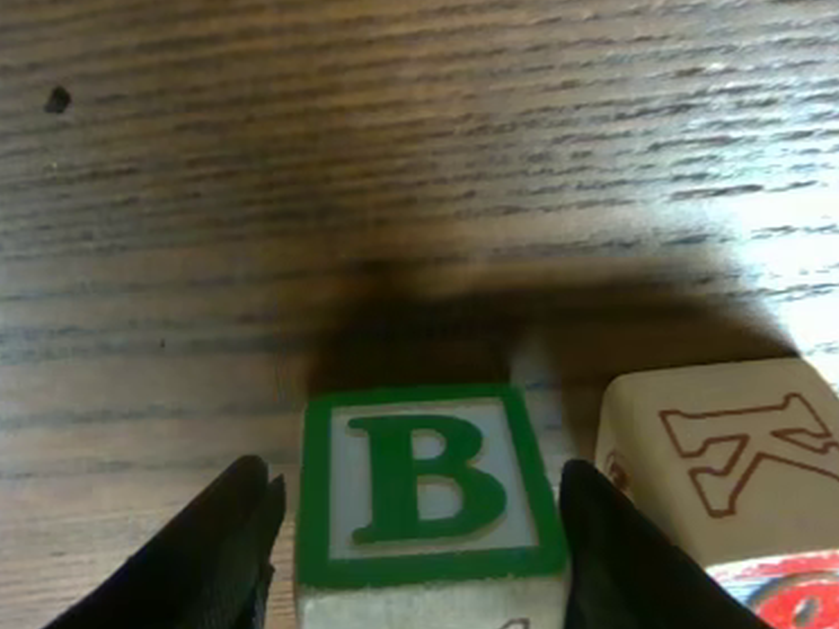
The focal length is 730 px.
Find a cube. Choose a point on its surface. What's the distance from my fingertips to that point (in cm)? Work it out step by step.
Where the fingertips would meet: pixel (409, 496), depth ~ 9.5 cm
Cube: pixel (429, 526), depth ~ 7.9 cm
Forward = object depth - fingertip depth = 7.9 - 9.5 = -1.6 cm
Right of the fingertips ~ 0.2 cm
Down from the fingertips ~ -0.2 cm
Total distance = sqrt(forward**2 + right**2 + down**2) = sqrt((-1.6)**2 + 0.2**2 + (-0.2)**2) = 1.6 cm
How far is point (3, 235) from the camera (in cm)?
8.4
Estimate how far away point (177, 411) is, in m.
0.100
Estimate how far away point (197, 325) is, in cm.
9.3
